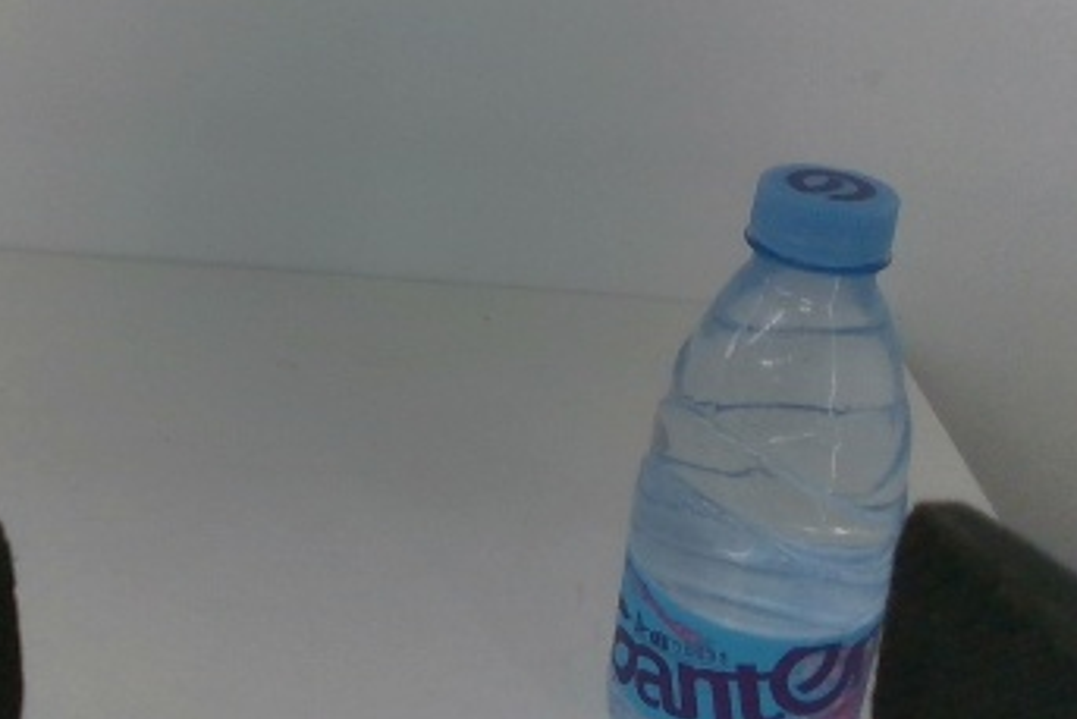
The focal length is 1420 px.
If you cut the picture in two and binned the half with the blue cap @ (827, 211), which half, right or left, did you bin?
right
With y measured upward from the image's bottom edge, is the y of the blue cap @ (827, 211) greater than the y of the bottle @ (770, 485)?
yes
